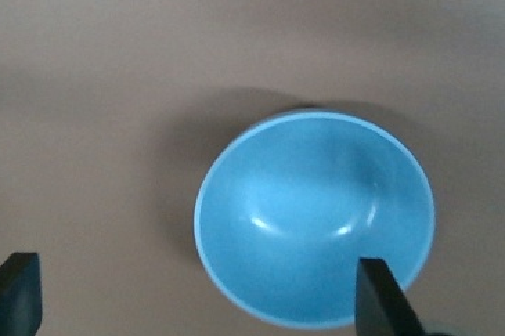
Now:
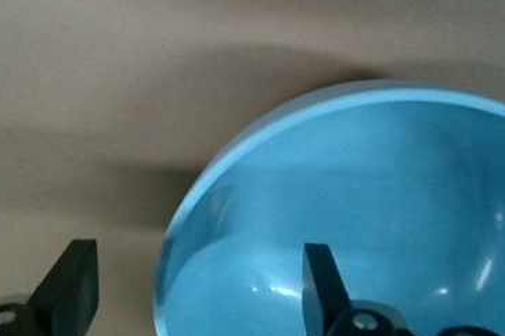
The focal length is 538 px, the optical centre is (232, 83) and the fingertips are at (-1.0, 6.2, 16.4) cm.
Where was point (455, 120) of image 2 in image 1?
[357, 135]
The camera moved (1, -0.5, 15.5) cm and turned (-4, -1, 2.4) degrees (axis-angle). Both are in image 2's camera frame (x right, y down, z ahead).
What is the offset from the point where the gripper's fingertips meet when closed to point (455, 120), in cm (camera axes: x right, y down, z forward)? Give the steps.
Match in image 1: (357, 135)
Lens distortion: small
Without the rotation = (357, 135) rotated by (4, 1, -2.4) degrees = (368, 92)
Parallax in x = 368 - 455 = -87 px
Pixels from centre = 368 - 232 = 136 px
Depth = (focal length × move right - pixels from centre × move ahead) / parallax = (538 × 1 - 136 × 15.5) / (-87) = (538 - 2108) / (-87) = -1570 / (-87) = 18.0 cm
Right of the camera = (x - centre x) × depth / focal length = (455 - 232) × 18.0 / 538 = 7.5 cm
Down from the camera = (y - centre y) × depth / focal length = (120 - 83) × 18.0 / 538 = 1.2 cm
From the fingertips = (right, down, depth) - fingertips = (7.5, 1.2, 18.0) - (-1.0, 6.2, 16.4) = (8.5, -5.0, 1.6) cm
If I closed now, would that point be between the fingertips? no
